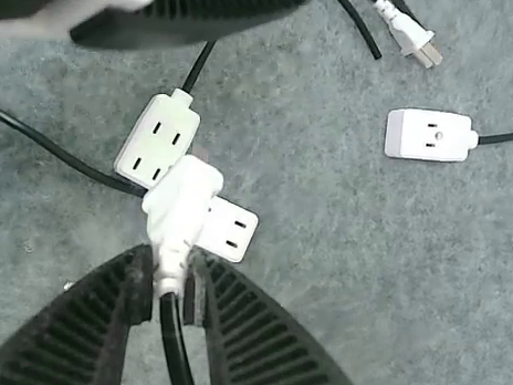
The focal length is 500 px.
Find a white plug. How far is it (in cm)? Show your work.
Location: (421, 135)
Opposite edges: (386, 131), (478, 139)
Apparent size = √((478 - 386)² + (139 - 131)²) = 92 px
Actual size ≈ 5.8 cm
Distance = focal length × actual size / apparent size = 500 × 5.8 / 92 = 31.5 cm
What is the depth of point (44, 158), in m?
0.271
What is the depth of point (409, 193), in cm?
32.5
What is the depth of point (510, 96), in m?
0.339
